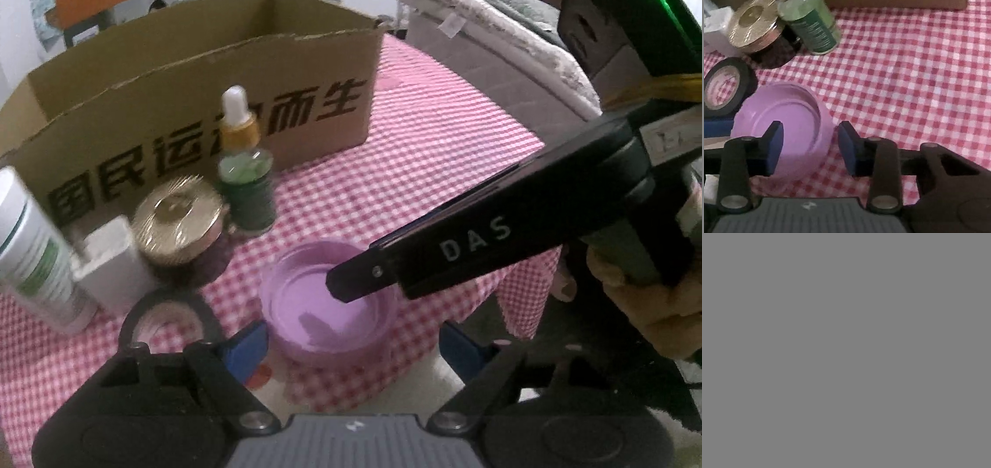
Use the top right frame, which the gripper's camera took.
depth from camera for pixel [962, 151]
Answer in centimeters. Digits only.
17.3
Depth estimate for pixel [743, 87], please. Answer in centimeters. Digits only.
23.5
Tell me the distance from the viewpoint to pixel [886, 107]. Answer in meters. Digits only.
0.203
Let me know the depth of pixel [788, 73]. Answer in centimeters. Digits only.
24.6
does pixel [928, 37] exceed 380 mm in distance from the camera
no
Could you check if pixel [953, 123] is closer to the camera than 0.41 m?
yes
